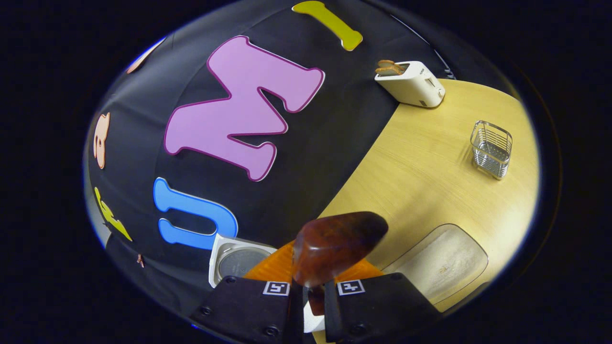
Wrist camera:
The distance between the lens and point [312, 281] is 3 inches.
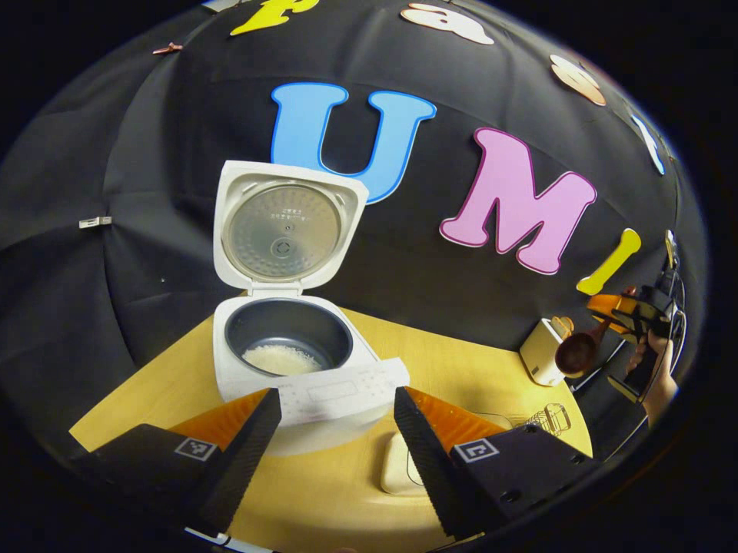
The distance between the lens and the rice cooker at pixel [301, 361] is 17 inches.
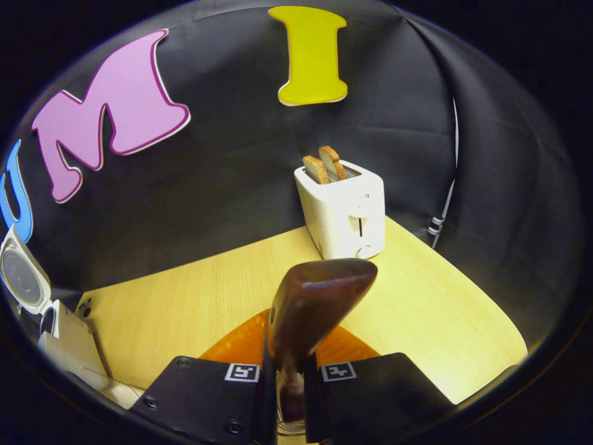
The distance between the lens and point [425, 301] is 10 inches.
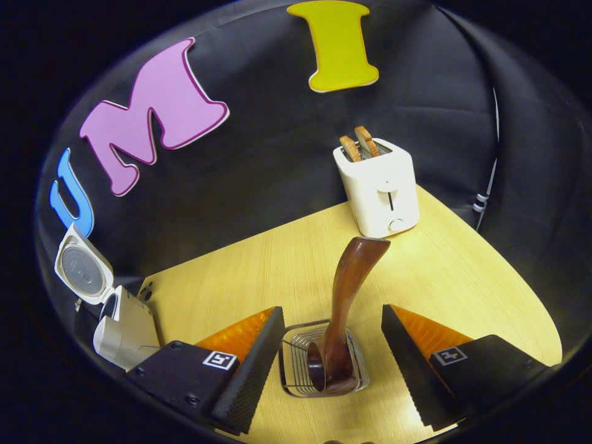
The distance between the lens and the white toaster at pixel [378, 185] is 11 inches.
